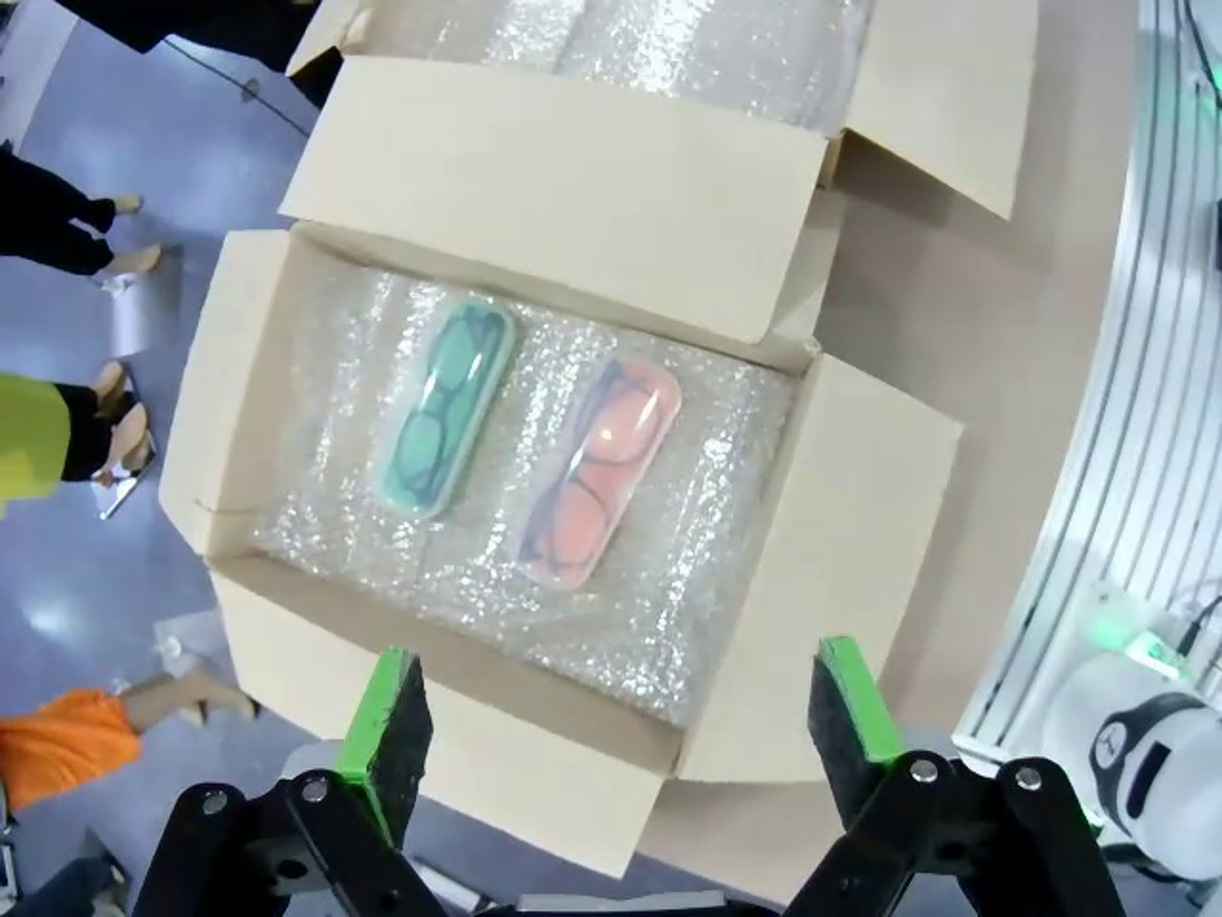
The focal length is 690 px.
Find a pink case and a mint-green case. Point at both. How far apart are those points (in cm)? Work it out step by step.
Pink case: at (602, 467), depth ≈ 47.5 cm
Mint-green case: at (445, 405), depth ≈ 49.0 cm
Offset in the image plane ≈ 12.2 cm
Depth offset = 49.0 - 47.5 = 1.5 cm
Distance = sqrt(offset in the image plane^2 + depth offset^2) = sqrt(12.2^2 + 1.5^2) = 12.3 cm
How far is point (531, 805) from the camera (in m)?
0.42
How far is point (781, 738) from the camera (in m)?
0.38
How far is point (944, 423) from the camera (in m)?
0.39
